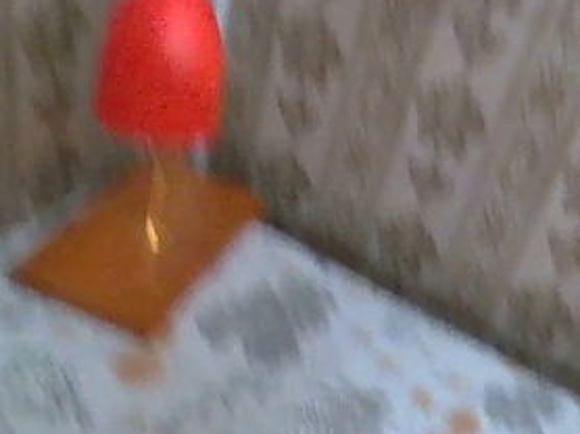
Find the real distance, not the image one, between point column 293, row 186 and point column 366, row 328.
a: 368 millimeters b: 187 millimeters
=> b
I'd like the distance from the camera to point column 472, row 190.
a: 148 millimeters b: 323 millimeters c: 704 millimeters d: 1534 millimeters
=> c
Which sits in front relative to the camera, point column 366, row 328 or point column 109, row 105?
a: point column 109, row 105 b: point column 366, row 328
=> a
